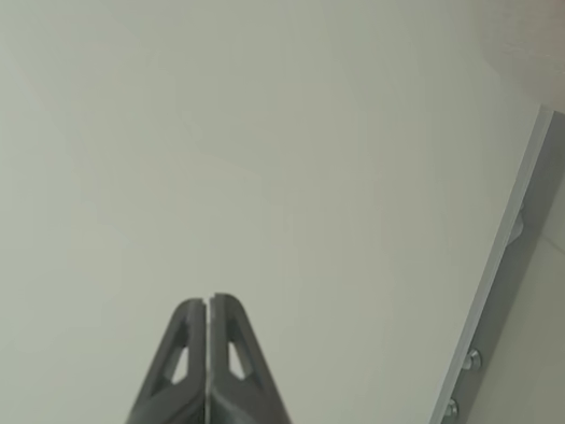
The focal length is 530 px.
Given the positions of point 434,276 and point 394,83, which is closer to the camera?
point 394,83

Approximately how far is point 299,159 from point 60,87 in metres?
0.33

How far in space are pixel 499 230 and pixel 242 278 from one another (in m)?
0.38

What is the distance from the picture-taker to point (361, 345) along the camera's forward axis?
0.86 meters

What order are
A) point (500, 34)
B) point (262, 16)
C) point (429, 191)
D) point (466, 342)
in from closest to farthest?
point (500, 34) < point (262, 16) < point (429, 191) < point (466, 342)

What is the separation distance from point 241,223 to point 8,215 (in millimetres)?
330

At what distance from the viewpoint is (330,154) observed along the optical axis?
0.74 meters

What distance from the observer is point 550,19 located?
0.987ft

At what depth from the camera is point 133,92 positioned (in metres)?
0.67

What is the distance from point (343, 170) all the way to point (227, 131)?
0.17m

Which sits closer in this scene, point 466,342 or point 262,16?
point 262,16

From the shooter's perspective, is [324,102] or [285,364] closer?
[324,102]

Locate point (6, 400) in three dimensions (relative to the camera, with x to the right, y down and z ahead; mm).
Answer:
(-458, 314, 798)

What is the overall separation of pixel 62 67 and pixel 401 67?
42.7 cm

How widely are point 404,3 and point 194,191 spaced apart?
1.142 ft

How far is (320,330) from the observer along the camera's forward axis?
838 millimetres

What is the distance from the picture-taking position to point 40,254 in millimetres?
721

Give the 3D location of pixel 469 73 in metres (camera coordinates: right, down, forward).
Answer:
(0.235, -0.174, 0.732)

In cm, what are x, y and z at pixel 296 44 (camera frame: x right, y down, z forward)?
(1.5, -20.6, 68.5)

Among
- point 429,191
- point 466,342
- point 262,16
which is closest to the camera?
point 262,16

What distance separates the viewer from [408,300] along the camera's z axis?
0.84m

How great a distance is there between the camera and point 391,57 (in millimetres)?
711

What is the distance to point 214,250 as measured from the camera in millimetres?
762
